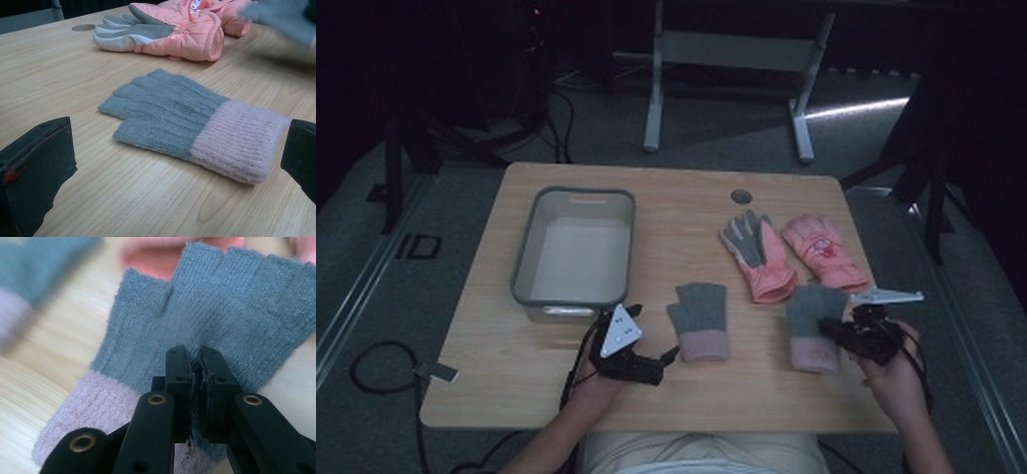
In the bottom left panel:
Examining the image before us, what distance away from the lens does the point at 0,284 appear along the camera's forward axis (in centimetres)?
21.4

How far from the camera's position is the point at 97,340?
0.626ft

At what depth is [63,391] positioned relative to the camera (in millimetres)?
176

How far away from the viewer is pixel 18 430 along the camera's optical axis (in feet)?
0.555

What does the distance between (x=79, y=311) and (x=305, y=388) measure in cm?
19.5

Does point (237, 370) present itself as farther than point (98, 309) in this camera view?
No

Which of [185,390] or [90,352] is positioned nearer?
[185,390]

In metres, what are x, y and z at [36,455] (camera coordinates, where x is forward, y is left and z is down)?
(0.157, 0.084, 0.070)

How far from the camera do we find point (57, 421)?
0.473 feet

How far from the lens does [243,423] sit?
6.1 centimetres

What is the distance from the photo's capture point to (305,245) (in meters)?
0.161

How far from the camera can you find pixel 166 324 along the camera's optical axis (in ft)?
0.377

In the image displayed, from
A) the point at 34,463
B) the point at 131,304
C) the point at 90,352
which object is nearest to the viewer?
the point at 131,304

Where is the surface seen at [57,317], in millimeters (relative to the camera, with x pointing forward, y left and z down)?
(207, 91, -35)

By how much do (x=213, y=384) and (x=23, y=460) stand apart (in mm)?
155

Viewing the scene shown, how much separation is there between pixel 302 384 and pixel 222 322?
9.8 centimetres

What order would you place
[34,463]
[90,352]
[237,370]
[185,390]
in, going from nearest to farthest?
[185,390] → [237,370] → [34,463] → [90,352]

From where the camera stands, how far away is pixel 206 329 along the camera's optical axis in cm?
10.1

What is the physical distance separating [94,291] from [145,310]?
112 mm

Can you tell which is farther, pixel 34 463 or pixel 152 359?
pixel 34 463

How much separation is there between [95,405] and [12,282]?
160 millimetres

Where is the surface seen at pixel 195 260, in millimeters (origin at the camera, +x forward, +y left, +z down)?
(118, -20, -51)
